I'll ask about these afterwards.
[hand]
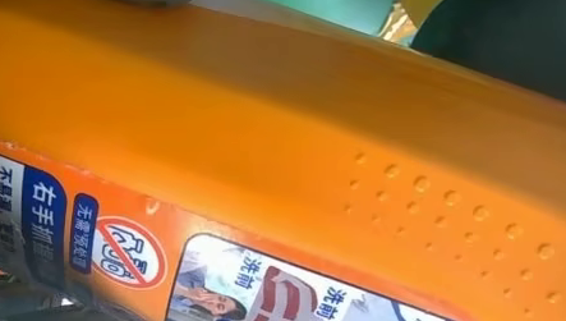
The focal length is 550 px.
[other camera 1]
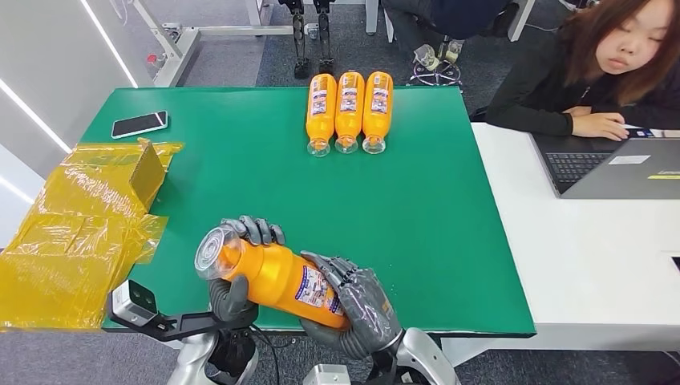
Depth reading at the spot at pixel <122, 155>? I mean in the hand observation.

Somewhere near 89 mm.

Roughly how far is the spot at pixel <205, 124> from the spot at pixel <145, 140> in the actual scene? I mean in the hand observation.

Somewhere around 10 mm.

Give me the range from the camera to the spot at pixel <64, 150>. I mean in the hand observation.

Roughly 90 mm from the viewpoint.

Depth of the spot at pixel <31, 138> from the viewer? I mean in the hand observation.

Roughly 90 mm from the viewpoint.

